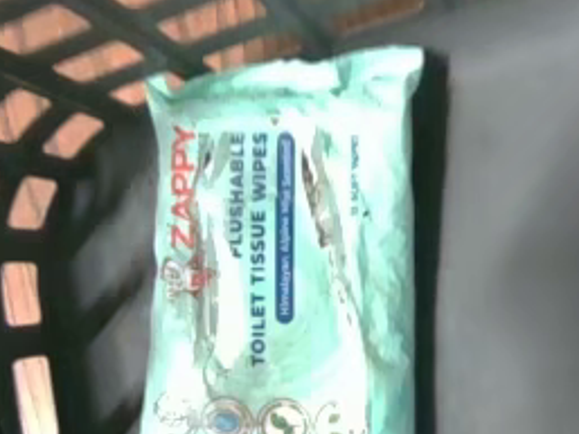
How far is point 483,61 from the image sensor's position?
8.00 inches

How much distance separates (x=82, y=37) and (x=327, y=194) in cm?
7.3

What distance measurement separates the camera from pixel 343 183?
194 millimetres

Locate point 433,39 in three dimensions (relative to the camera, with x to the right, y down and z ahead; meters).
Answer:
(0.041, -0.051, 0.204)

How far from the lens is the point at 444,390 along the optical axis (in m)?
0.204

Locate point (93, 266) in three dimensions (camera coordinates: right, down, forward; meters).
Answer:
(-0.064, 0.016, 0.247)

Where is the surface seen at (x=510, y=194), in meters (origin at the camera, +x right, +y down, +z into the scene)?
(0.062, -0.006, 0.200)

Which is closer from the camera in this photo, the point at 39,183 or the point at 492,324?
the point at 492,324

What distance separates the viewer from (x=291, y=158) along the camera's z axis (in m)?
0.196

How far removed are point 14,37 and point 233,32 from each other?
0.174 feet

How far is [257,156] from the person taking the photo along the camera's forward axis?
19.7 centimetres

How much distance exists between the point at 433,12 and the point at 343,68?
0.029 metres

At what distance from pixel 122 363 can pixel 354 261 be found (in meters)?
0.093

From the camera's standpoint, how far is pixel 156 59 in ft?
0.660

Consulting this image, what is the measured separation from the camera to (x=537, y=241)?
19.7 cm

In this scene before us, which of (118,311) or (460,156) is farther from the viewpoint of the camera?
(118,311)

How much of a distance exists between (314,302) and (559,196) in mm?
73

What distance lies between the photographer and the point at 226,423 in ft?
0.657

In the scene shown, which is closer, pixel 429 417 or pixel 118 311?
pixel 429 417

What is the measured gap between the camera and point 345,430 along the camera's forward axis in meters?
0.193

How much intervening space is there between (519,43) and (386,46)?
37mm
